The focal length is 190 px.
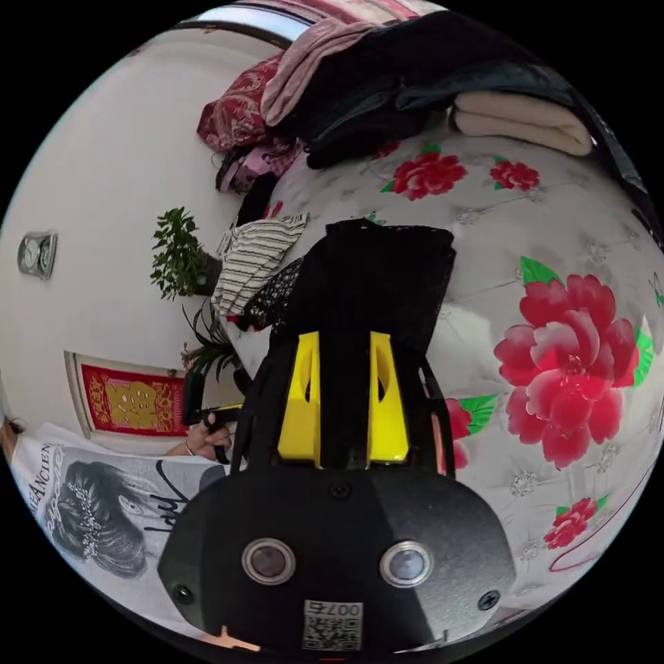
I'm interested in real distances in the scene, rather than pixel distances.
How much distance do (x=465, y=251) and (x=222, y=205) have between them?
4.624ft

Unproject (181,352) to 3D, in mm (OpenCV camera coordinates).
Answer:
(-1054, 73, 1106)

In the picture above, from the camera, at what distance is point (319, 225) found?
0.450 m

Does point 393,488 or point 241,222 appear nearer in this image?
point 393,488

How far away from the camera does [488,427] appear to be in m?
0.157

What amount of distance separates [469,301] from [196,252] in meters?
0.998

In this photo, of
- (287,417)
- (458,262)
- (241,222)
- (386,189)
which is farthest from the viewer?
(241,222)

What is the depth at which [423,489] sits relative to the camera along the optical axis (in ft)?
0.139

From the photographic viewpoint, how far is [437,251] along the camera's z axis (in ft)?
0.657

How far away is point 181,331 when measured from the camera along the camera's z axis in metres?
1.073

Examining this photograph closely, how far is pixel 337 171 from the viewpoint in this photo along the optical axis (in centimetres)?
45.2

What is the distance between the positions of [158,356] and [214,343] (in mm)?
429

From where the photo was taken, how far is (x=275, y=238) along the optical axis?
1.631ft

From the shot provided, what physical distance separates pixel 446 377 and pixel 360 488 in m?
0.199

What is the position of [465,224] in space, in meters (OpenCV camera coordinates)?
(0.191, -0.170, 0.214)

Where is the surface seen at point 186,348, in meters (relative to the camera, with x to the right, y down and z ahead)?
(-1.027, 0.050, 1.129)

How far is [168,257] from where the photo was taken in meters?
0.643

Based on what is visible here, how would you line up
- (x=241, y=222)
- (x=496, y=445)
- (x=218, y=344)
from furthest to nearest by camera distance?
(x=218, y=344) > (x=241, y=222) > (x=496, y=445)

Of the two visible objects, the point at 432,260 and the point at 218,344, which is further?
the point at 218,344

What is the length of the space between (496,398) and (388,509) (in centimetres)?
19.8

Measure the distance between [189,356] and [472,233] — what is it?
1512 mm

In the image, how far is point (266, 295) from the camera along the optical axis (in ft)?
1.548

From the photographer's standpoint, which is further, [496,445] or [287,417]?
[496,445]
